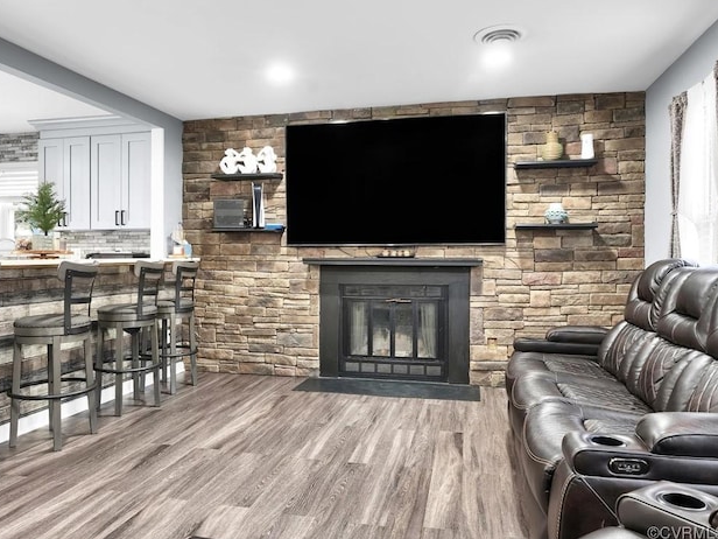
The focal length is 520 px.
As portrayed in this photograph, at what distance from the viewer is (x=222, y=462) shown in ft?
9.75

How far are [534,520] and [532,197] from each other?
3232mm

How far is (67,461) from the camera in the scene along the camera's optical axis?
2.97 m

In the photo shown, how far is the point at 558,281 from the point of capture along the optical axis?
4.68 meters

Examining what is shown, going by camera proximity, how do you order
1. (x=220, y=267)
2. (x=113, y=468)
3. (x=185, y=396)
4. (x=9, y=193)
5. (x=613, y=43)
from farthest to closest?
(x=9, y=193) → (x=220, y=267) → (x=185, y=396) → (x=613, y=43) → (x=113, y=468)

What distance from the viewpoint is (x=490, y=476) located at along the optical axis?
2.79 meters

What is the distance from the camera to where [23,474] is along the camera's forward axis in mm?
2790

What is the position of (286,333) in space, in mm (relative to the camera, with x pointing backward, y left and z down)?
(-5226, 731, 637)

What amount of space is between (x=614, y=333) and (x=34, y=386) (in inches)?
153

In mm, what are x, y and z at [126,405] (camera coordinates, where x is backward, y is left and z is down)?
(-4089, 1830, 1068)

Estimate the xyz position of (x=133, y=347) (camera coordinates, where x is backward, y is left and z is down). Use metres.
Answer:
(-4.03, 1.75, 0.60)

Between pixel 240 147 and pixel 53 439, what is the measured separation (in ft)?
10.4

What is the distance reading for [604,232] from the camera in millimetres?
4616

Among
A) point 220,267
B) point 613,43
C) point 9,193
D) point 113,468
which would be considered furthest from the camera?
point 9,193

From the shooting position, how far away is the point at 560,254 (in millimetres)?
4680

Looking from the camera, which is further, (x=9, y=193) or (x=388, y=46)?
(x=9, y=193)

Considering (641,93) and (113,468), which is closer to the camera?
(113,468)

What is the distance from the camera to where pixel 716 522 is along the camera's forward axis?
1.03 metres

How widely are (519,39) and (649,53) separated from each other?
3.34 feet

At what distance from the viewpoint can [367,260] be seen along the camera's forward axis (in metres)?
4.88

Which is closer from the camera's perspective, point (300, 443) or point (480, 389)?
point (300, 443)

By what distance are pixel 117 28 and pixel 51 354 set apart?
81.0 inches

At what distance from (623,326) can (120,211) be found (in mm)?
5081
